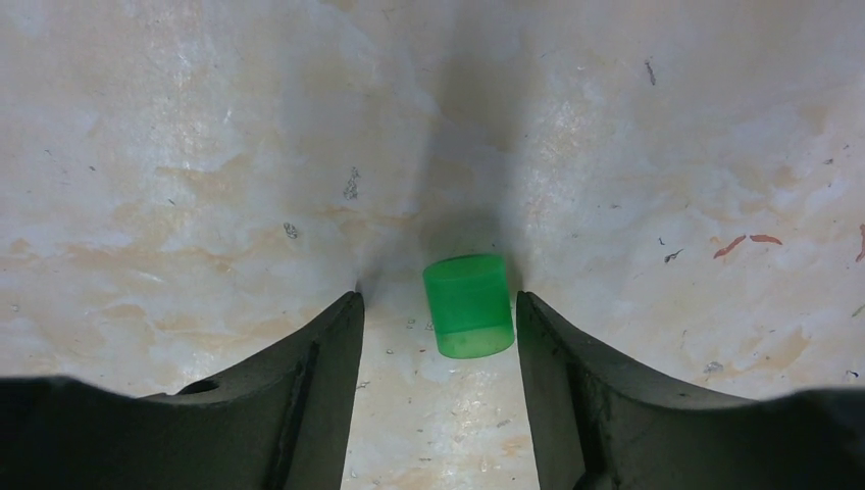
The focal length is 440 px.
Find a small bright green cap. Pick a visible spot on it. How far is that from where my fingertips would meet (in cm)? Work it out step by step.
Where the fingertips would meet: at (439, 302), depth ≈ 14.9 cm
Small bright green cap: at (463, 280), depth ≈ 13.8 cm
Forward = object depth - fingertip depth = 13.8 - 14.9 = -1.1 cm
Right of the fingertips ≈ 0.7 cm
Down from the fingertips ≈ -0.8 cm
Total distance = √(forward² + right² + down²) = √((-1.1)² + 0.7² + (-0.8)²) = 1.5 cm
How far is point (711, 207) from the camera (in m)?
0.14
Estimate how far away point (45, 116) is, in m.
0.12
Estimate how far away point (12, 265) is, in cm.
14.4
